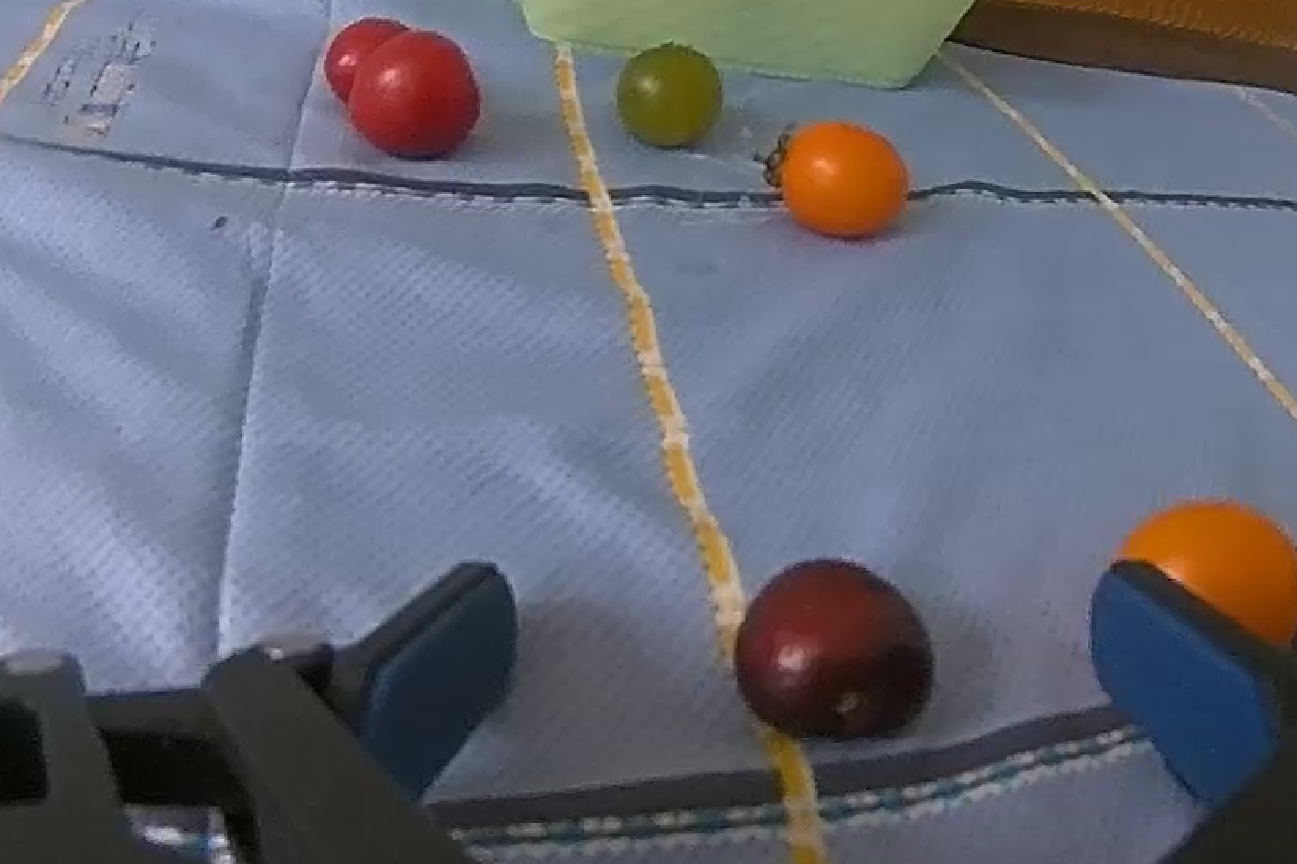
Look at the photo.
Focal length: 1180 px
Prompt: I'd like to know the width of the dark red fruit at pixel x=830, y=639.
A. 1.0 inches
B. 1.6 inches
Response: A. 1.0 inches

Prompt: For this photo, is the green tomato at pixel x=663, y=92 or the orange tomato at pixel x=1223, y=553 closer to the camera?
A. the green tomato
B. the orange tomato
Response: B. the orange tomato

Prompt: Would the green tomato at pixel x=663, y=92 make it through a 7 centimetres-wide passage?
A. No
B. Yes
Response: B. Yes

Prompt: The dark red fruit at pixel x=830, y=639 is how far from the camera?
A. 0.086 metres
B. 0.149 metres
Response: B. 0.149 metres

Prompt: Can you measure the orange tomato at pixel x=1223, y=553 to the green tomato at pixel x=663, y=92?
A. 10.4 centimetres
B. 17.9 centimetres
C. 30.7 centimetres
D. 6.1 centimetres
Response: B. 17.9 centimetres

